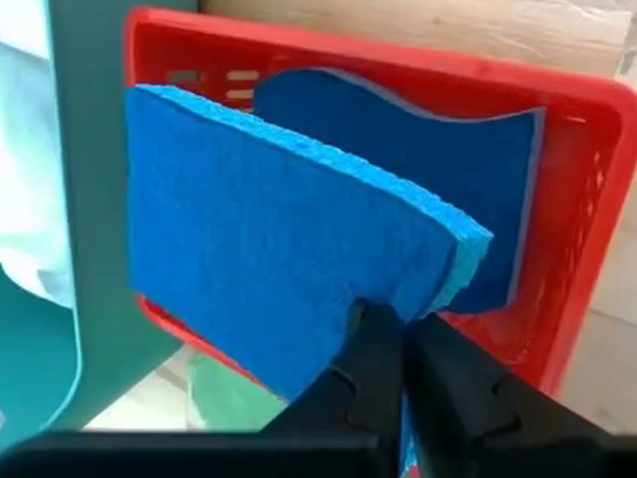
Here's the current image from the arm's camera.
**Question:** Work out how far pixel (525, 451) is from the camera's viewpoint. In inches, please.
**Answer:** 1.9 inches

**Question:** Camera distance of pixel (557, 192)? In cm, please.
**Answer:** 15.4 centimetres

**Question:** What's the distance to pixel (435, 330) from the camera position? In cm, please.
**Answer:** 8.9 centimetres

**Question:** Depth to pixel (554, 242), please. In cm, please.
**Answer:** 15.9 centimetres

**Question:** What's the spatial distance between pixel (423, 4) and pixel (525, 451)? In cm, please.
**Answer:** 15.4 centimetres

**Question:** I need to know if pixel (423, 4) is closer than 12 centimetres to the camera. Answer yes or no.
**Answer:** no

